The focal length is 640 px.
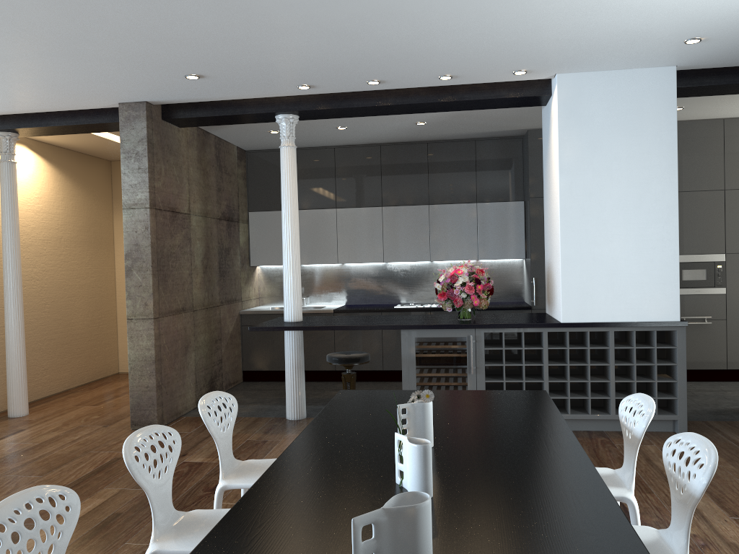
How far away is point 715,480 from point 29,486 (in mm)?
4623

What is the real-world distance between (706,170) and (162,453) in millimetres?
6847

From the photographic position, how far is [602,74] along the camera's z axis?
523 centimetres

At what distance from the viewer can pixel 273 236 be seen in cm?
842

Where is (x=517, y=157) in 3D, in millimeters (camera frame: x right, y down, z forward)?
(1833, -1483, 7947)

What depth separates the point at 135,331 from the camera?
5869mm

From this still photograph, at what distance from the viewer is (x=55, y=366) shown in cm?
765

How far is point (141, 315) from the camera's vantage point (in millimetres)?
5855

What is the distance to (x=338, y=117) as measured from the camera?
20.3ft

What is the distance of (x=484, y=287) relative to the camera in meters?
5.68

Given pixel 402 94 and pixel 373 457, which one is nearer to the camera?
pixel 373 457

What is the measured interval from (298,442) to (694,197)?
247 inches

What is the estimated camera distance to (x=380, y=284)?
8.62 meters

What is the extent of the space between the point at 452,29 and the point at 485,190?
13.0 feet

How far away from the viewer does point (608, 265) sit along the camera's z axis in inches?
207

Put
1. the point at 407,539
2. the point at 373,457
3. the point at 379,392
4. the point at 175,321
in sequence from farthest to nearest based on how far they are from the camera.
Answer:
the point at 175,321 > the point at 379,392 > the point at 373,457 > the point at 407,539

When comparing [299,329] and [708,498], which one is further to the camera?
[299,329]

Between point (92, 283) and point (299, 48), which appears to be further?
point (92, 283)

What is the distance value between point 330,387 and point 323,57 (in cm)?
414

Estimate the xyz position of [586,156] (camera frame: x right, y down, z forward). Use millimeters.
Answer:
(1785, -989, 5267)

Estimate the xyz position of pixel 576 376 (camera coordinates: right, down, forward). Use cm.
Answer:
(181, 86, 558)

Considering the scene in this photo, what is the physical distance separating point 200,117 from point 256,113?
0.56 m

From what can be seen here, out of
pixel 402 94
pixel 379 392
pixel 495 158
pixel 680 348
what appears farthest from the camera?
pixel 495 158
